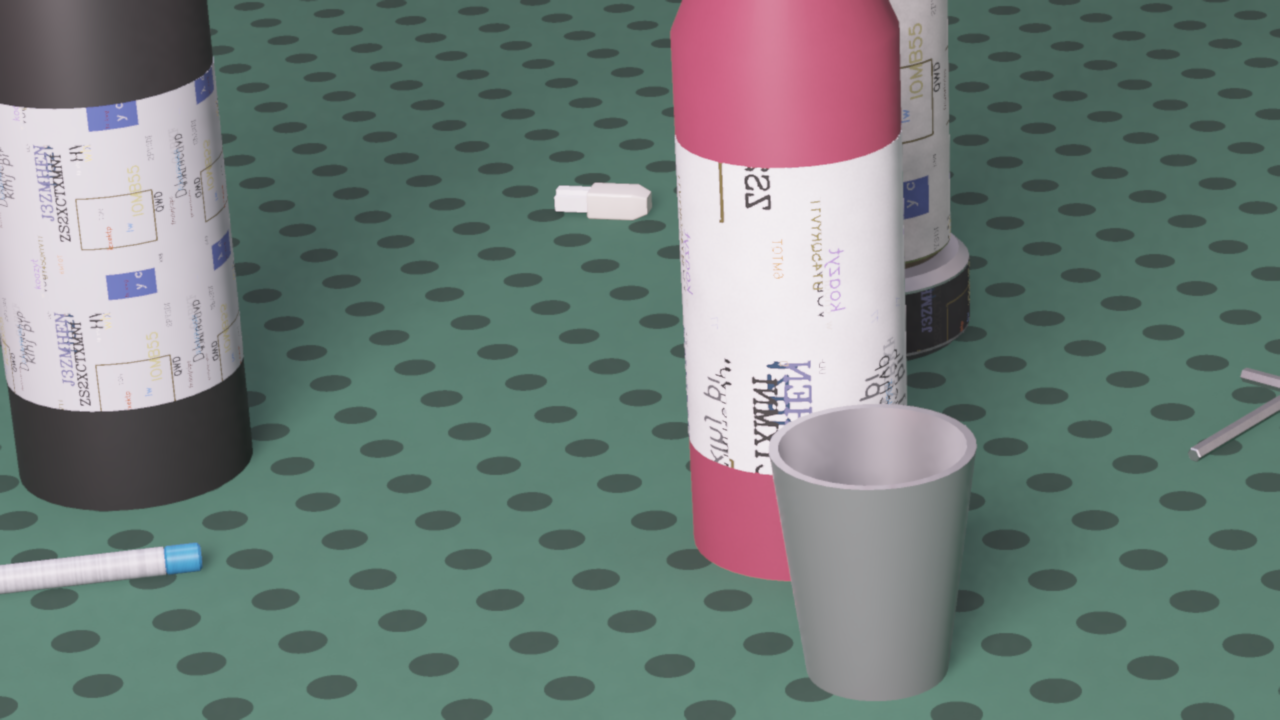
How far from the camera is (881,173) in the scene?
110.7cm

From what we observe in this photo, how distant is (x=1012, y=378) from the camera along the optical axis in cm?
130.1

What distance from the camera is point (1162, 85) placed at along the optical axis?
161.9 cm

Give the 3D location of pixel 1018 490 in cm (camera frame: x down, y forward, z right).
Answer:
(4.7, 120.8, 13.6)

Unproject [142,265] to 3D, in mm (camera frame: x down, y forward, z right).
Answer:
(-34, 1195, -177)

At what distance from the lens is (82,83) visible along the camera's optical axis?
3.822 ft

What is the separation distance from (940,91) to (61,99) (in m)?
0.344

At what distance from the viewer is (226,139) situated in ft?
5.289

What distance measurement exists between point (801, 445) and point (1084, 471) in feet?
0.585

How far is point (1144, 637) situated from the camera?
110.0 cm

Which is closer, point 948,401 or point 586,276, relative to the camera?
point 948,401

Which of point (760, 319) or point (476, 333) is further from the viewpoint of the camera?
point (476, 333)

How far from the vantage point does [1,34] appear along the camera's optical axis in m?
1.164

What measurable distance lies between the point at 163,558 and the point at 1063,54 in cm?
66.4

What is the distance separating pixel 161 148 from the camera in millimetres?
1184

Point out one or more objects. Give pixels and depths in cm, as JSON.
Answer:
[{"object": "plug", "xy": [605, 201], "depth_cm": 148.1}]

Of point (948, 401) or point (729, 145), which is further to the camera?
point (948, 401)

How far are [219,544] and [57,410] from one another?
8.0 cm
